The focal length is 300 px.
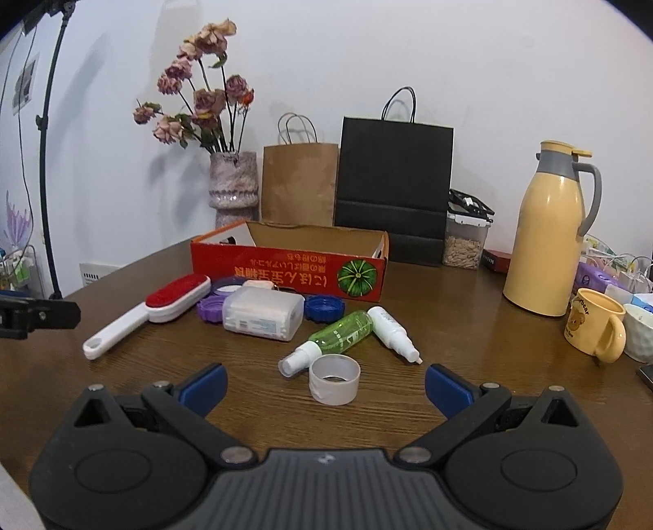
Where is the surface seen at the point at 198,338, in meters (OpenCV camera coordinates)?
(-0.153, 0.053, 0.334)

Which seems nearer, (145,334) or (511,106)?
(145,334)

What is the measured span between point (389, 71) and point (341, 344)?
0.717m

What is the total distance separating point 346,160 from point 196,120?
1.188 ft

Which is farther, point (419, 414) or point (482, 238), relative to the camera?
point (482, 238)

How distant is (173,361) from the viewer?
0.947 feet

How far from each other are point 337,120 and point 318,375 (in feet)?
2.231

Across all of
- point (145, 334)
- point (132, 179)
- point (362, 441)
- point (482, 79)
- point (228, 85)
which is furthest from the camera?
point (132, 179)

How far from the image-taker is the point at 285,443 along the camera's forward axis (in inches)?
8.28

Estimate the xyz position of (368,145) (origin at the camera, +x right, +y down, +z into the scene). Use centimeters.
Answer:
(9.0, -33.4, 61.7)

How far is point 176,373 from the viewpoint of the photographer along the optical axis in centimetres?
27.2

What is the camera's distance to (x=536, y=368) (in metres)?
0.304

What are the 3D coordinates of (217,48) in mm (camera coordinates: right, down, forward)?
(-218, -485, 421)

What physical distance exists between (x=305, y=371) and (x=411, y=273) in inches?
15.35

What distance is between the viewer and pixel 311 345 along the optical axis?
293 mm

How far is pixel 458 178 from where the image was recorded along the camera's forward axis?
0.699 m

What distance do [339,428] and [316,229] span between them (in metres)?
0.505

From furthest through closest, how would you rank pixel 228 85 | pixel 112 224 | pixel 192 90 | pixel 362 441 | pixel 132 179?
pixel 112 224, pixel 132 179, pixel 192 90, pixel 228 85, pixel 362 441

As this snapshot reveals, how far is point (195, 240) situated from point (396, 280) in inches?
14.88

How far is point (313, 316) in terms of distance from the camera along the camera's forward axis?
38.9 centimetres

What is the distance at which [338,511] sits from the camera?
41mm

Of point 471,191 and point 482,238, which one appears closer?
point 482,238

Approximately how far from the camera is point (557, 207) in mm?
387
